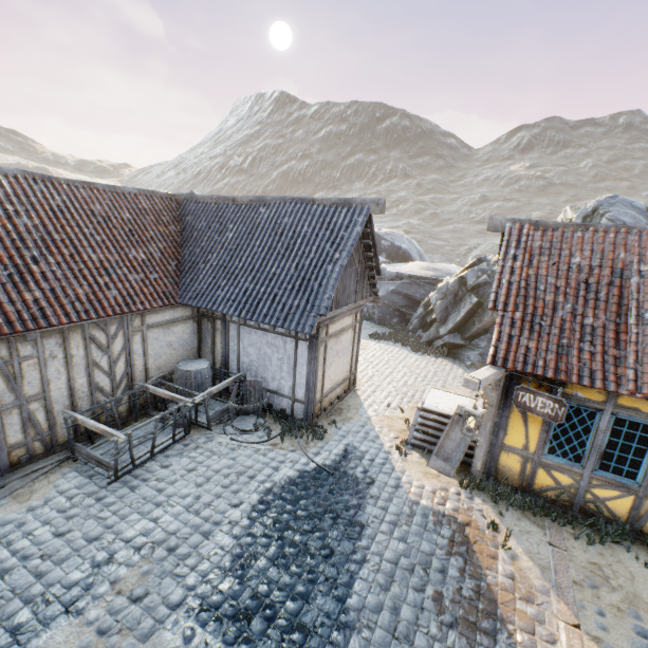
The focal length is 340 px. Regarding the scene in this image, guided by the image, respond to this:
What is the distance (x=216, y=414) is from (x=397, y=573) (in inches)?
220

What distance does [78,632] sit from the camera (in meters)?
4.45

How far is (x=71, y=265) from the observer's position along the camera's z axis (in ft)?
25.8

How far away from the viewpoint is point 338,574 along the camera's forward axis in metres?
5.42

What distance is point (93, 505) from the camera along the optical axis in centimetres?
635

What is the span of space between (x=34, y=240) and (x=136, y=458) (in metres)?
5.36

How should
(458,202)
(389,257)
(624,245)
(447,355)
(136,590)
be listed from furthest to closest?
(458,202)
(389,257)
(447,355)
(624,245)
(136,590)

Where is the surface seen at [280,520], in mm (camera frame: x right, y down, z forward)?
(-800, 3644, 6323)

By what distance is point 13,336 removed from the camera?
6.47m

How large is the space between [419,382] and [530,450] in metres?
5.71

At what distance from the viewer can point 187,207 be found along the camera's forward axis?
1161 cm

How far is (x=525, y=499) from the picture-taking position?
6976mm

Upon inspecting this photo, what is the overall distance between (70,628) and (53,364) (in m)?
4.78

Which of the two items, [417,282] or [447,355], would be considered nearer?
[447,355]

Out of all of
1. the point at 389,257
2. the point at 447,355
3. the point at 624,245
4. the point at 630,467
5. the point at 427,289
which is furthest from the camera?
the point at 389,257

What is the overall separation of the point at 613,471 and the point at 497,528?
251 cm

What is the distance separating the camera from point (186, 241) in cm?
1089

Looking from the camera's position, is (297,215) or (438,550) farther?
(297,215)

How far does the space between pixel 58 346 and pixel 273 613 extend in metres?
6.54

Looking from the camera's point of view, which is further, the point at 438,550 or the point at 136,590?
the point at 438,550

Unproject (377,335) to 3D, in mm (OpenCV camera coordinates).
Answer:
(2797, 583, 17443)

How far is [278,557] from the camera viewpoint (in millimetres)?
5621

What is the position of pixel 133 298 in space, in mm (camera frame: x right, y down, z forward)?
(-4757, -644, 8520)
